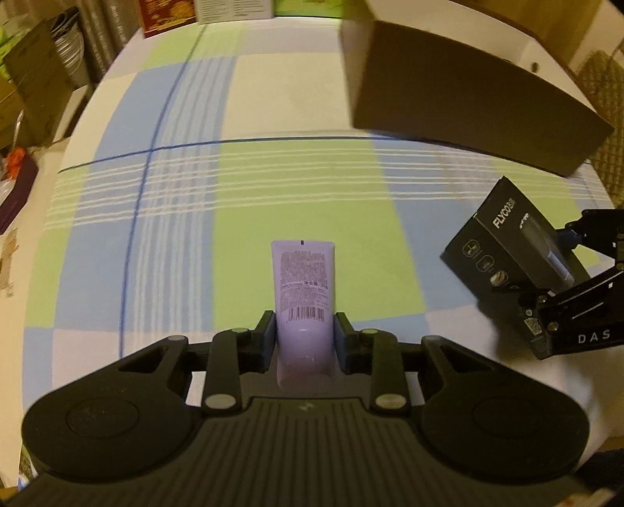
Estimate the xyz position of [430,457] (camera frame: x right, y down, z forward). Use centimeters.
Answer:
(2.3, 4.0, 4.4)

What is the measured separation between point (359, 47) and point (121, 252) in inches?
10.71

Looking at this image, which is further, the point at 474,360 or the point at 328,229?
the point at 328,229

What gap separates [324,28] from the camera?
37.7 cm

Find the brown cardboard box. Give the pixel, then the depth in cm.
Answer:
(468, 105), 21.4 cm

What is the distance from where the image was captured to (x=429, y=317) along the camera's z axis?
0.664 ft

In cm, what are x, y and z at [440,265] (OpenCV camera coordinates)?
(10.2, 0.9, 21.9)

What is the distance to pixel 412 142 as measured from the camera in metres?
0.275

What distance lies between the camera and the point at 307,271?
0.446ft

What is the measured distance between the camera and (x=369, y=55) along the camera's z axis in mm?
190

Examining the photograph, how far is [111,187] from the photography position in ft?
0.743

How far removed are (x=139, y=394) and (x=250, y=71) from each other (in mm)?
366

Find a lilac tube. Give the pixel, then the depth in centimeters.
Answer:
(304, 281), 13.4 centimeters

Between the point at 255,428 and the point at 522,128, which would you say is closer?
the point at 255,428

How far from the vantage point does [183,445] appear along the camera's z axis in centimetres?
4.6

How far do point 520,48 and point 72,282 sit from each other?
65.9 cm

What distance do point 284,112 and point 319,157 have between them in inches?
2.87

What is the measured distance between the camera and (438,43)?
0.540 feet

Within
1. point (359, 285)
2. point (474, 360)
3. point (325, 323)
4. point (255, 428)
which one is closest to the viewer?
point (255, 428)
